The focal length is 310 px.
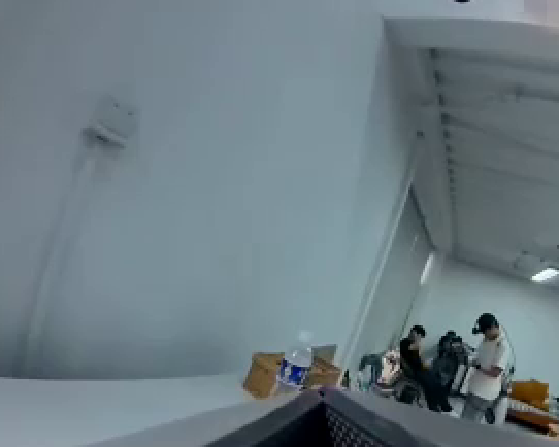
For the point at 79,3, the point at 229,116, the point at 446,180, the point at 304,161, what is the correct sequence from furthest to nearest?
the point at 446,180 → the point at 304,161 → the point at 229,116 → the point at 79,3

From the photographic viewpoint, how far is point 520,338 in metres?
3.986

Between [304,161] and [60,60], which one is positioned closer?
[60,60]

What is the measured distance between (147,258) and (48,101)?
390mm

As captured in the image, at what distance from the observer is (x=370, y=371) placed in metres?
3.159

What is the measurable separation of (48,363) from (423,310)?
203.88 inches

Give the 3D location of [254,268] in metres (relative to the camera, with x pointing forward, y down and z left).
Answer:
(1.045, 0.153, 0.085)

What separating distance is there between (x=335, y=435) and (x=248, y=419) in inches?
1.19

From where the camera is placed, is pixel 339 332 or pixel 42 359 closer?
pixel 42 359

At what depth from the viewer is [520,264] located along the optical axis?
3.962 metres

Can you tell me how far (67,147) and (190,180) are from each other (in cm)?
30.1

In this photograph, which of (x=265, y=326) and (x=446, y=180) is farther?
(x=446, y=180)

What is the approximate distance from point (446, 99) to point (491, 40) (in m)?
0.962

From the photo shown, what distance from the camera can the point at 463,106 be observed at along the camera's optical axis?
6.650 ft

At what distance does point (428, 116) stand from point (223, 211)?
1.967 meters

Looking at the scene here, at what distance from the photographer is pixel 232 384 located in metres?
0.776

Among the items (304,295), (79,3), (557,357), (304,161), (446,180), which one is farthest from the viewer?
(557,357)

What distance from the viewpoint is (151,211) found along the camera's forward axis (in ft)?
2.283

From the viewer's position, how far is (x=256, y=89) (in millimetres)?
861

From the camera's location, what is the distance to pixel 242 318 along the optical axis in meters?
1.049

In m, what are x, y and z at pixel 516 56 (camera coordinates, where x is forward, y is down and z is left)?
(1.403, -1.016, -1.355)

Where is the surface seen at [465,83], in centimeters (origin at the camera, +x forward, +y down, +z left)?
(181.7, -98.9, -124.4)

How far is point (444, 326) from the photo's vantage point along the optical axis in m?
4.480
